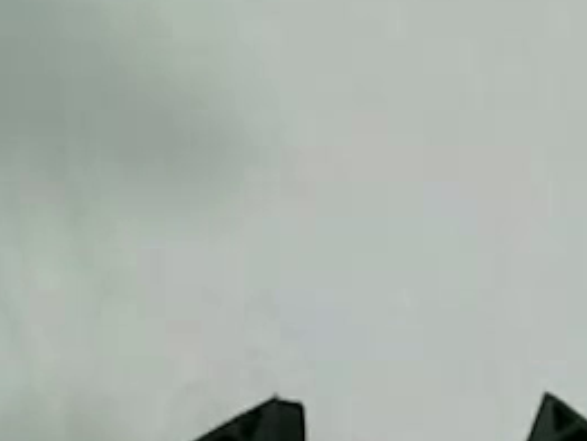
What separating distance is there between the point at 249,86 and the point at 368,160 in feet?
0.08

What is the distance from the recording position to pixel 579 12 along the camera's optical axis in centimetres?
16.7

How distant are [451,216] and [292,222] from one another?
0.03m

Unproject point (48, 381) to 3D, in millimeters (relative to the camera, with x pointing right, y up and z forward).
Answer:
(-46, -31, 193)

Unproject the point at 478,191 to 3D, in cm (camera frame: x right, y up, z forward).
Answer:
(3.3, 0.5, 17.7)

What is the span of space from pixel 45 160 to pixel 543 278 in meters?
0.09

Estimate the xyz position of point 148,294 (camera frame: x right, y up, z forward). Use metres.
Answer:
(-0.026, -0.014, 0.186)

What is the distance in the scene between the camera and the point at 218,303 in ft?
0.61

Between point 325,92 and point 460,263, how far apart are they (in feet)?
0.13

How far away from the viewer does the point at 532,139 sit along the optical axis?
17.4cm

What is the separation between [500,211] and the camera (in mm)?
178

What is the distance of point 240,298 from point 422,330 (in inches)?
1.34

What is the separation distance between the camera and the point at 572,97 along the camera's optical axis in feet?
0.56

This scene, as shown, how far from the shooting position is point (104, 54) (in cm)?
17.3

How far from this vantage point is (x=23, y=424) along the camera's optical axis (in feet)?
0.64

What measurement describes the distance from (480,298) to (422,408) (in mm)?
25

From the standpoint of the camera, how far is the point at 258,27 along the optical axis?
171 mm

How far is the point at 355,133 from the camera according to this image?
0.574 ft
